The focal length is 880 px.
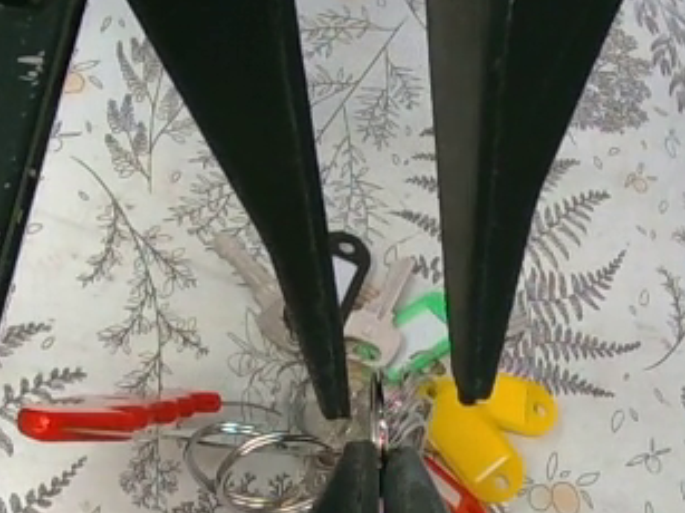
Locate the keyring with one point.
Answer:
[251, 467]

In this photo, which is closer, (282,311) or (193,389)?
(193,389)

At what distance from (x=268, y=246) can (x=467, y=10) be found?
0.042 meters

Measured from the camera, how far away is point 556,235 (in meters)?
0.357

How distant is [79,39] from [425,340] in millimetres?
175

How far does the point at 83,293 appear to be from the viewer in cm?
29.3

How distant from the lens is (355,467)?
12.9cm

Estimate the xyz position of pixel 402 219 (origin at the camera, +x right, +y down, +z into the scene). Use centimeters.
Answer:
(2.3, -1.4, 34.1)

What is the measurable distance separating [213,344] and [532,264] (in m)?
0.132

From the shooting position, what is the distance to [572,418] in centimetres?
31.4

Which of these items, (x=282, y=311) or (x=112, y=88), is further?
(x=112, y=88)

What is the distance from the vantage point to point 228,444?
0.278 m

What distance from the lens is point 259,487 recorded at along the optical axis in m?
0.273

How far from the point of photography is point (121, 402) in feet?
0.897

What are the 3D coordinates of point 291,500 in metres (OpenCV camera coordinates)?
(-0.016, 0.078, 0.273)

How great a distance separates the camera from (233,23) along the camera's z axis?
0.102m

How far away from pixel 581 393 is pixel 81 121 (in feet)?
0.685
